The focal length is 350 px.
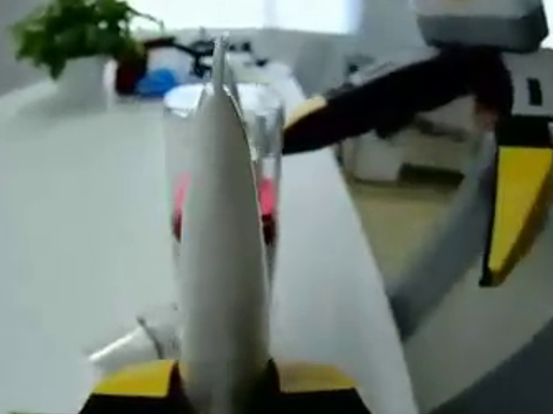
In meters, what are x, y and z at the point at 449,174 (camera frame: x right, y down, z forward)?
(1.243, -0.231, 2.274)

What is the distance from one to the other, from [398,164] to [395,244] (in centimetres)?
71.2

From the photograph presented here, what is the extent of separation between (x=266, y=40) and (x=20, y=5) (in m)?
1.703

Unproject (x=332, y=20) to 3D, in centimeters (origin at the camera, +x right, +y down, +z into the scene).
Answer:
(40.4, -118.0, 201.0)

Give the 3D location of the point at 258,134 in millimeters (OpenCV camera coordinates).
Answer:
(-5, -22, 105)

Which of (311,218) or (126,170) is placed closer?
(311,218)

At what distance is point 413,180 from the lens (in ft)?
7.290

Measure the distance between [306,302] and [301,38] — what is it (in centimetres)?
208.2

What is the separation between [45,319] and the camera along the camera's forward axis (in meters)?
0.207

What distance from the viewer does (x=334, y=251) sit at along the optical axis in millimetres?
322

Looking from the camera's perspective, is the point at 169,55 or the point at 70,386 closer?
the point at 70,386

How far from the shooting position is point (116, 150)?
0.502m

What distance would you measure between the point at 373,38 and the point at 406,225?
3.862ft

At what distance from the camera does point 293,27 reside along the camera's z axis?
2.009 m

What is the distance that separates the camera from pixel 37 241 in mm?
284

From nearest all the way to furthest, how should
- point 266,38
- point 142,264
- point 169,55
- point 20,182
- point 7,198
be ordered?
point 142,264
point 7,198
point 20,182
point 169,55
point 266,38

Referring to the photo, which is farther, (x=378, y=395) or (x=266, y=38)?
(x=266, y=38)

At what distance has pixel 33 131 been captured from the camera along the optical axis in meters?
0.589

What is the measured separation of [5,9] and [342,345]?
8.913 ft

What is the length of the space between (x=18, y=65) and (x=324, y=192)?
247.5cm

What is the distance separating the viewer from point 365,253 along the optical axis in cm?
32.3

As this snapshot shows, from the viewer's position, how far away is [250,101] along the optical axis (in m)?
0.108

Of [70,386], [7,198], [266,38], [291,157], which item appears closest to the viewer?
[70,386]
